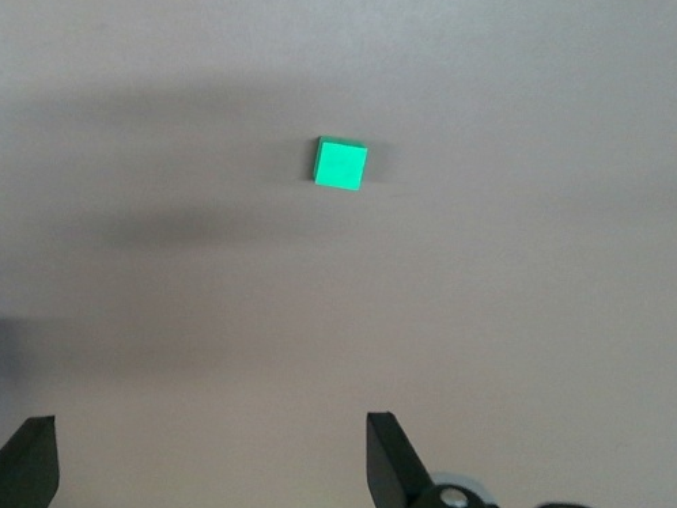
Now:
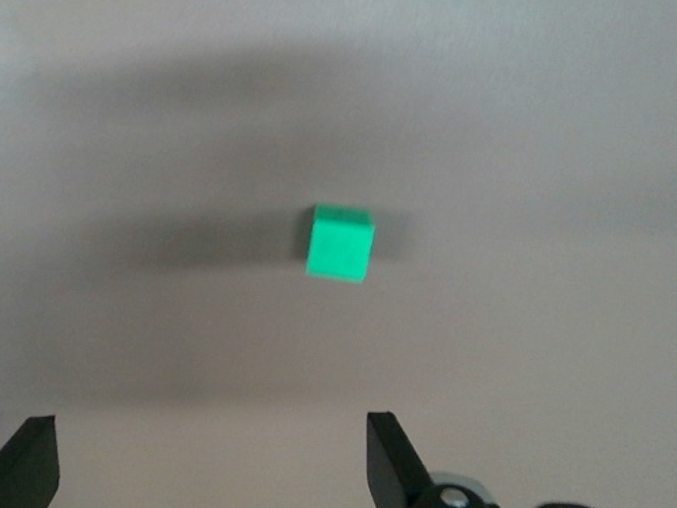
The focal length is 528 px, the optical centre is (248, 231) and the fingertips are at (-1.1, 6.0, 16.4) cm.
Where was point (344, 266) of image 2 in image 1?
[343, 179]
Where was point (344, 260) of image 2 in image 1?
[343, 174]
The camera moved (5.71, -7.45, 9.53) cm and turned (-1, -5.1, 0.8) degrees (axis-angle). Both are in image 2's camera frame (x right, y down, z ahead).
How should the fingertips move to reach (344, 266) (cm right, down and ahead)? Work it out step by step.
In image 1: (343, 179)
Lens distortion: small
Corrected for the turn = (343, 179) rotated by (1, 5.1, -0.8) degrees = (392, 167)
Disparity in y = 167 - 266 = -99 px
Pixels from centre = 167 - 231 = -64 px
Depth = (focal length * move down - pixels from centre * move ahead) / disparity = (528 * (-7.45) - (-64) * 9.53) / (-99) = (-3933.6 - (-609.92)) / (-99) = -3323.68 / (-99) = 33.6 cm
Right of the camera = (x - centre x) * depth / focal length = (344 - 248) * 33.6 / 528 = 6.1 cm
Down from the camera = (y - centre y) * depth / focal length = (266 - 231) * 33.6 / 528 = 2.2 cm
Offset = (right, down, depth) - fingertips = (6.1, 2.2, 33.6) - (-1.1, 6.0, 16.4) = (7.2, -3.8, 17.2) cm
Would the fingertips close on that exact spot? no
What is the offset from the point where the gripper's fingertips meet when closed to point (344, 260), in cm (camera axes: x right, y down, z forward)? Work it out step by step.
In image 1: (343, 174)
Lens distortion: small
Corrected for the turn = (343, 174) rotated by (1, 5.1, -0.8) degrees = (392, 162)
Disparity in y = 162 - 260 = -98 px
Pixels from centre = 162 - 231 = -69 px
Depth = (focal length * move down - pixels from centre * move ahead) / disparity = (528 * (-7.45) - (-69) * 9.53) / (-98) = (-3933.6 - (-657.57)) / (-98) = -3276.03 / (-98) = 33.4 cm
Right of the camera = (x - centre x) * depth / focal length = (344 - 248) * 33.4 / 528 = 6.1 cm
Down from the camera = (y - centre y) * depth / focal length = (260 - 231) * 33.4 / 528 = 1.8 cm
Offset = (right, down, depth) - fingertips = (6.1, 1.8, 33.4) - (-1.1, 6.0, 16.4) = (7.2, -4.2, 17.0) cm
Would the fingertips close on that exact spot? no
